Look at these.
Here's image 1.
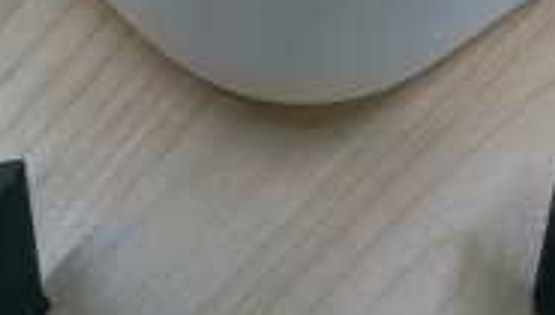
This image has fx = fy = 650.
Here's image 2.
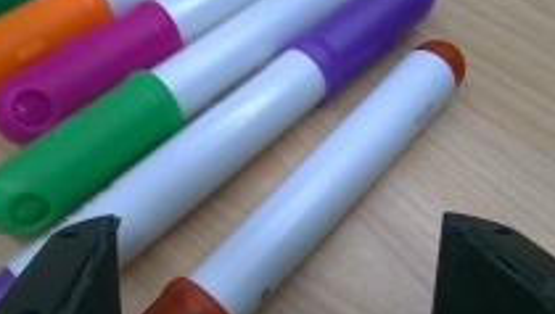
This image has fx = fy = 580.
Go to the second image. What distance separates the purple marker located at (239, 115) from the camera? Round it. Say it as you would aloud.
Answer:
thirteen centimetres
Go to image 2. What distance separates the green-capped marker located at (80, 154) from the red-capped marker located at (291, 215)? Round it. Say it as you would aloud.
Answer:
five centimetres
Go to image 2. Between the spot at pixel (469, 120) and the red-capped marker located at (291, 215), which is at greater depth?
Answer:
the spot at pixel (469, 120)
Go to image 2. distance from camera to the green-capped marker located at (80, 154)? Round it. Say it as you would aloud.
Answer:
twelve centimetres
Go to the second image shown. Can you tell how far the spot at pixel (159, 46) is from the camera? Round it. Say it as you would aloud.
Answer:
fourteen centimetres
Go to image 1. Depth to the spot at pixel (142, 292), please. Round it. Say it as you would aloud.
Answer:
eleven centimetres
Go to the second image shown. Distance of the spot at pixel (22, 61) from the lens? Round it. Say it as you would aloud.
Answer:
thirteen centimetres
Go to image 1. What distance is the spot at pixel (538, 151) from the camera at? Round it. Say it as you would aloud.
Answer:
thirteen centimetres
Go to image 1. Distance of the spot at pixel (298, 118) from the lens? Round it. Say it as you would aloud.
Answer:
thirteen centimetres
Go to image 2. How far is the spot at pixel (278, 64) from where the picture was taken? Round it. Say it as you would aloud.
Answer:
fourteen centimetres
